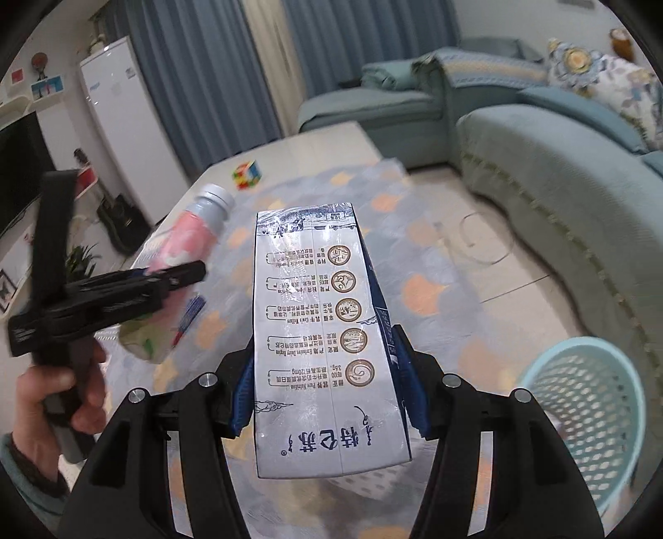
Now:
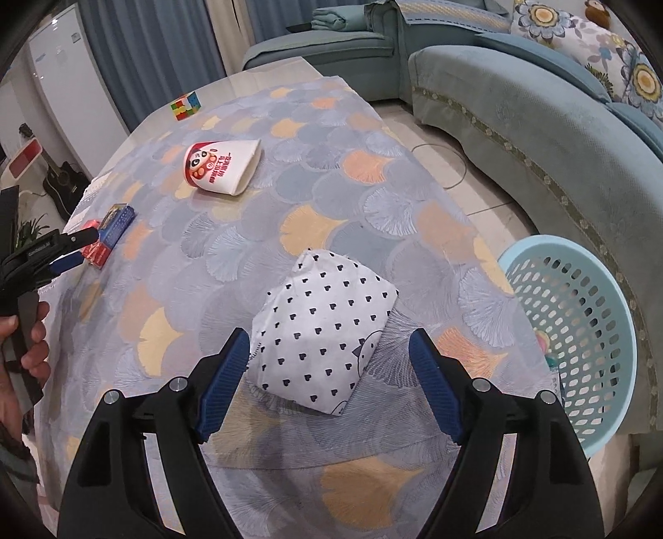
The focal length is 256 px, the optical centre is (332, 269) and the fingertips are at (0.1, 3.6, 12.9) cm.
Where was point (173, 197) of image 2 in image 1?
[245, 292]
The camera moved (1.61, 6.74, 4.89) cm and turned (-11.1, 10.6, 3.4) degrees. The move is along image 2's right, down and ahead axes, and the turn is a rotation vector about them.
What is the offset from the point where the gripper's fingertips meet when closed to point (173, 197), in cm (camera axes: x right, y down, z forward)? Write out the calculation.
Same point in image 1: (245, 292)
Lens distortion: too large to triangulate
Estimated depth ≈ 25.8 cm
Right of the camera ≈ -19.1 cm
Down from the camera ≈ -8.7 cm
Offset = (right, down, depth) − fingertips = (-19.1, -8.7, 25.8) − (0.1, 3.6, 12.9) = (-19.2, -12.3, 12.9) cm
Between the fingers? no
